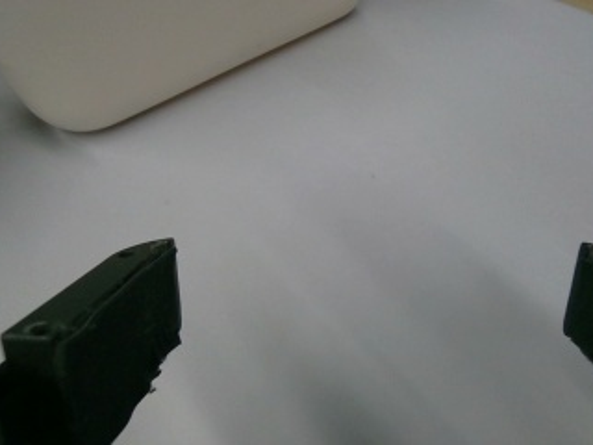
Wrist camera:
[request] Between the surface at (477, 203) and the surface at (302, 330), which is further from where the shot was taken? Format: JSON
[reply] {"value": "surface at (477, 203)"}
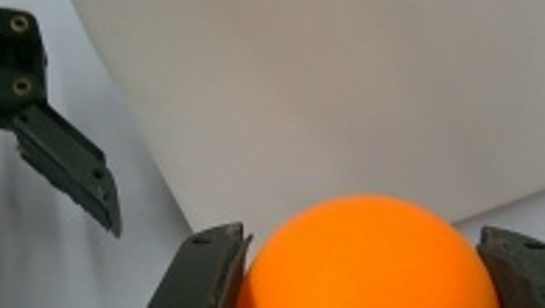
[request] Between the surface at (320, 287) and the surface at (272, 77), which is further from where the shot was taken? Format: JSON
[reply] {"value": "surface at (272, 77)"}
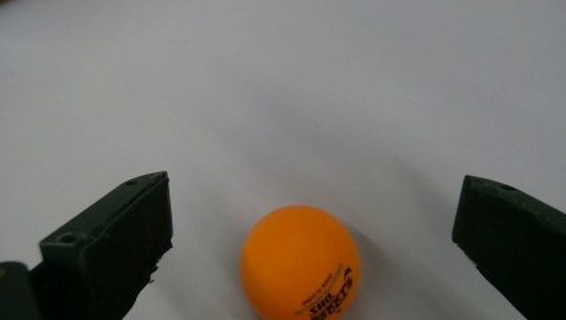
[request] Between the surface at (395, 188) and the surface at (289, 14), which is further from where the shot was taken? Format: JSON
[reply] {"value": "surface at (289, 14)"}
